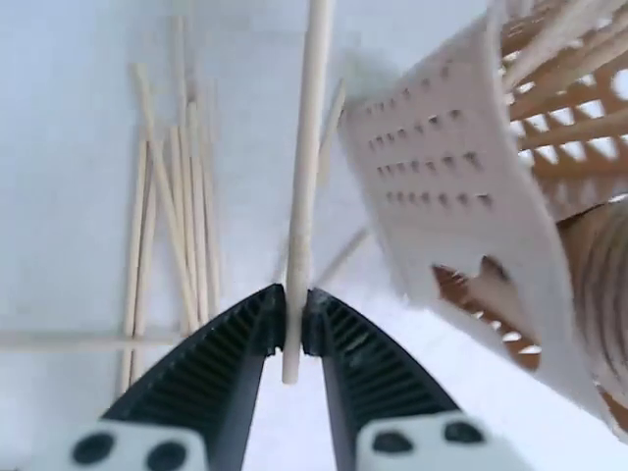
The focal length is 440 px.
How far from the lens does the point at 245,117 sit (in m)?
0.261

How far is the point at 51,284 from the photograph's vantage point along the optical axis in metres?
0.249

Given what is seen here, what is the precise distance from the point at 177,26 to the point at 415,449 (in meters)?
0.248

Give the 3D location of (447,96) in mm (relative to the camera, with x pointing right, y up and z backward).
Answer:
(47, 45, -151)

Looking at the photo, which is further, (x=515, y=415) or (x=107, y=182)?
(x=515, y=415)

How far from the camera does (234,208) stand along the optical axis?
0.867ft

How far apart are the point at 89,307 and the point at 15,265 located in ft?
0.147

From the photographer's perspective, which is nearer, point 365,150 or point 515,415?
point 365,150

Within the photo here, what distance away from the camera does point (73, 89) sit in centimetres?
24.2

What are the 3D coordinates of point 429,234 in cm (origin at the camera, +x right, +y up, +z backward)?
(5.8, -0.3, -21.5)

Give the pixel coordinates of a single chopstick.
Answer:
[309,147]

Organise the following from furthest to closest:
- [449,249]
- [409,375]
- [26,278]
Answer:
[26,278]
[449,249]
[409,375]

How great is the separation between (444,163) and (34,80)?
0.706 feet

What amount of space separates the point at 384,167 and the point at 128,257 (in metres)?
0.152

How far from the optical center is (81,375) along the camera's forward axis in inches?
10.11

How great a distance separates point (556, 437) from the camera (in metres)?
0.327

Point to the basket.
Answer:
(451,187)

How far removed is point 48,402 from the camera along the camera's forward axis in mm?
255

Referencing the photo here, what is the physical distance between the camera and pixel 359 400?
8.8cm
